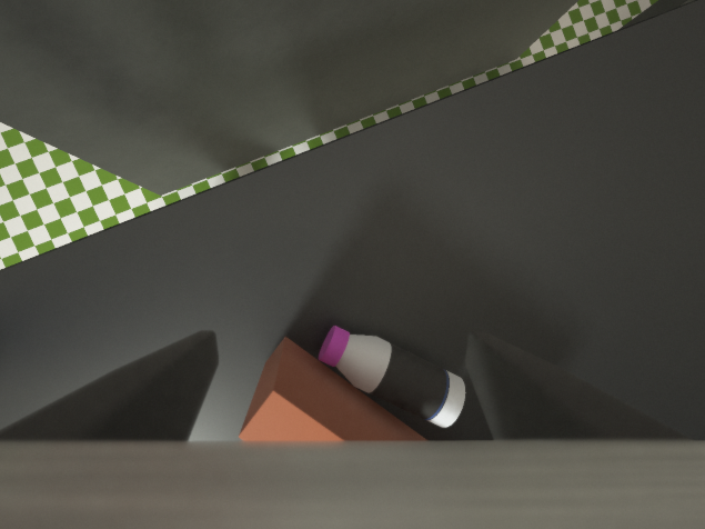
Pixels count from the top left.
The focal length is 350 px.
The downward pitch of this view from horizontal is 82 degrees.
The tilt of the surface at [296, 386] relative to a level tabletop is 90 degrees.
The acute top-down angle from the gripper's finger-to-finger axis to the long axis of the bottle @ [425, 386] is 27 degrees.
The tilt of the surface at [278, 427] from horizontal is 0 degrees.
